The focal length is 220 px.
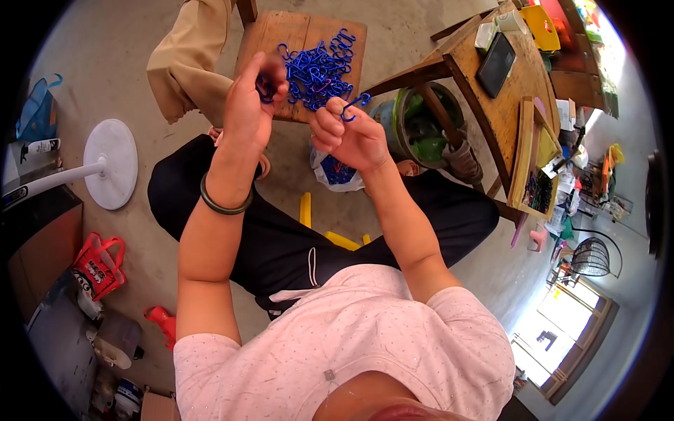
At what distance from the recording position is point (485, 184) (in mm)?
1181

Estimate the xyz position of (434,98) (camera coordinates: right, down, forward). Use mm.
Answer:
(263, -283, 472)

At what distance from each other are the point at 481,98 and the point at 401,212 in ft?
0.994

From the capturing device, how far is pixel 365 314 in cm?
22.8

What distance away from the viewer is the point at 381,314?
0.222 metres

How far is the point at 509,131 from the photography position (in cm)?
38.3

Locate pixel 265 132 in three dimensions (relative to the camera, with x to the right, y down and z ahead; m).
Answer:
(-0.083, -0.090, 0.243)

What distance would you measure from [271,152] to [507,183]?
2.470 ft

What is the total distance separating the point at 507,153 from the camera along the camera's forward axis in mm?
395

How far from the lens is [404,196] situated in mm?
340

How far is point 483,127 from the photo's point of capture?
38.1cm

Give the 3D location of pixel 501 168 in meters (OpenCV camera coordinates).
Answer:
(0.431, -0.098, 0.428)

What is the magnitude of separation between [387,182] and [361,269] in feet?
0.567

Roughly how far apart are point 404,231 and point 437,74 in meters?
0.354

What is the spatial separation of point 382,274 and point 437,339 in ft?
0.694

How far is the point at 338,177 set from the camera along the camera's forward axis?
79.4 centimetres

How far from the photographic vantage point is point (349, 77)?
1.437ft
